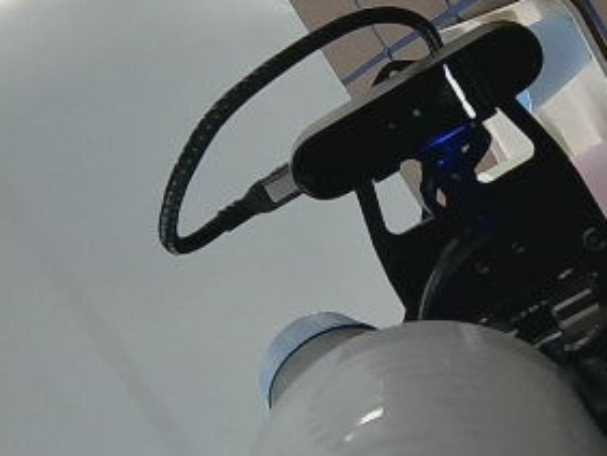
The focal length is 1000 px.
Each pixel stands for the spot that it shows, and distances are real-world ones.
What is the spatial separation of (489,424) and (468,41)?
18.1 cm

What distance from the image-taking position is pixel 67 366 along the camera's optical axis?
7.993ft

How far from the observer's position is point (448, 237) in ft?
1.005

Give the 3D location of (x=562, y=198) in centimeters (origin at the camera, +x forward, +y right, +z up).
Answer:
(28.8, 7.6, 0.8)

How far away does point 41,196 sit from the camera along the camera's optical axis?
2420 millimetres

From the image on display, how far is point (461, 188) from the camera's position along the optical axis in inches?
12.17

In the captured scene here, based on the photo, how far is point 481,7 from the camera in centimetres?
101.1

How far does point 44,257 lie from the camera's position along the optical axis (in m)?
2.422

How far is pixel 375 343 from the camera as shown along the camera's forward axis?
0.183 metres

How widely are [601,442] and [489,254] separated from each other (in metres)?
0.131

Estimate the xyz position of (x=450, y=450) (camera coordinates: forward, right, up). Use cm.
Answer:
(13.4, 2.0, -3.0)

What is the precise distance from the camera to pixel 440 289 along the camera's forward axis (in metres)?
0.285

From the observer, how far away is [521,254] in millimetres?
284

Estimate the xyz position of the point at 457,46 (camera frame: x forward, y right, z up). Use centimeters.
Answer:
(30.1, 4.7, 5.6)
